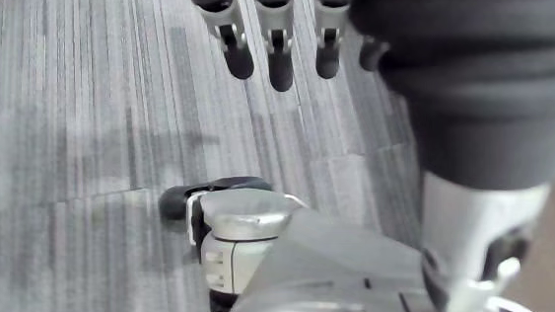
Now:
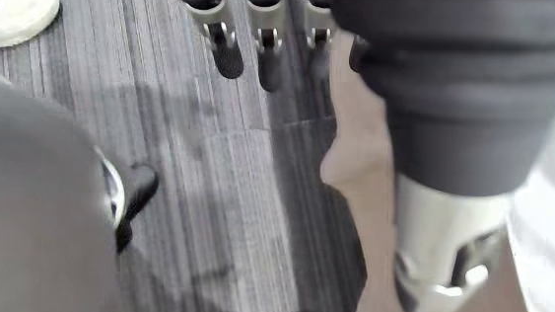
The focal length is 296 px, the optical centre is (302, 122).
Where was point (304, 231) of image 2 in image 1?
hidden
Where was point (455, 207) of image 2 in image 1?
on the gripper
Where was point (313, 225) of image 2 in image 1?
hidden
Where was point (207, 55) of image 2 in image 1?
[321, 97]
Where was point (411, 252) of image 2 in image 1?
on the gripper
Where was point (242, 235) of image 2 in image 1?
hidden
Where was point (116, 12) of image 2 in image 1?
hidden
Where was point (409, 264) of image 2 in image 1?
on the gripper
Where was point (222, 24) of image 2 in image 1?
on the gripper
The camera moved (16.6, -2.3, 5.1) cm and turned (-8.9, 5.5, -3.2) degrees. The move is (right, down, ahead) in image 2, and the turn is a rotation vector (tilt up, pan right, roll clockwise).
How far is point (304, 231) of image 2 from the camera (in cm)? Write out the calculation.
Match in image 1: hidden, so can't triangulate
Depth by eye ≈ 57.4 cm
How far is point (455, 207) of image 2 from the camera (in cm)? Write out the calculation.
Match in image 1: it moves with the camera, so can't triangulate
Depth by eye ≈ 6.2 cm
